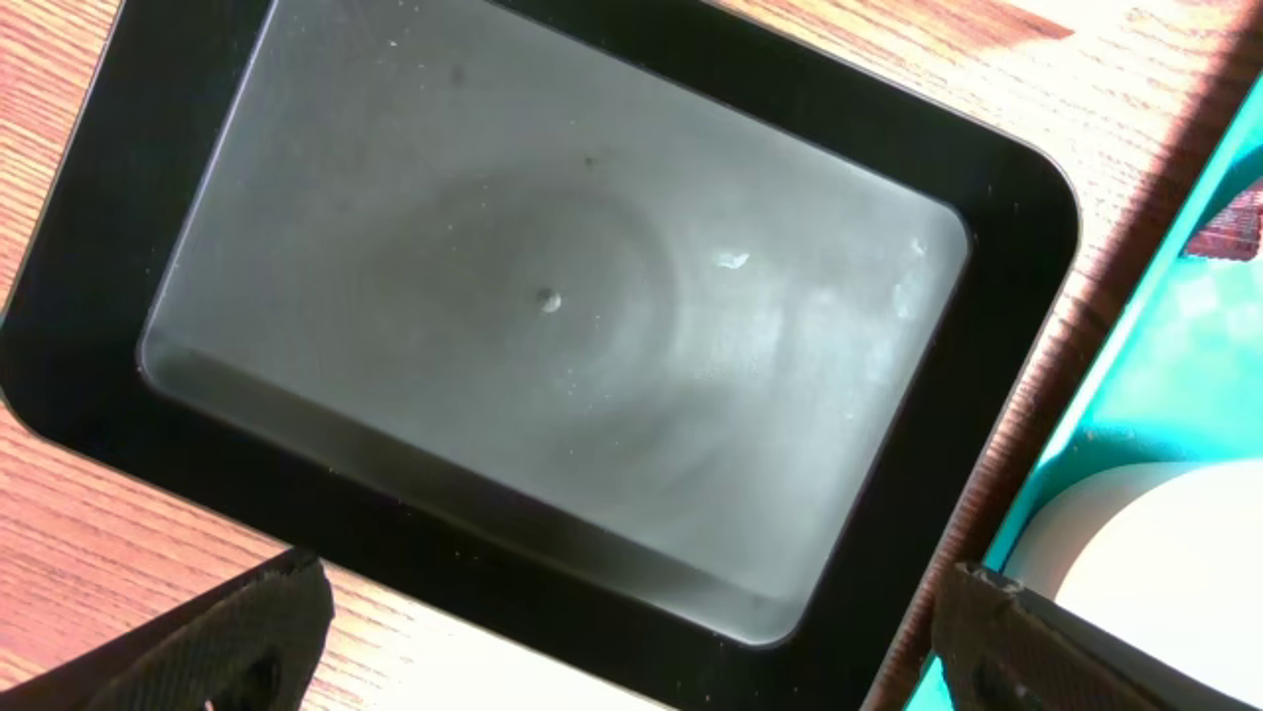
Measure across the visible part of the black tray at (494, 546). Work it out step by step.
Actual size ≈ 27.3 cm
Opposite edges: (89, 97), (966, 475)
Apparent size = √((966 - 89)² + (475 - 97)²) = 955 px
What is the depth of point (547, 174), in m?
0.220
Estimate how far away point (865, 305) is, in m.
0.219
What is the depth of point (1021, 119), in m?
0.216
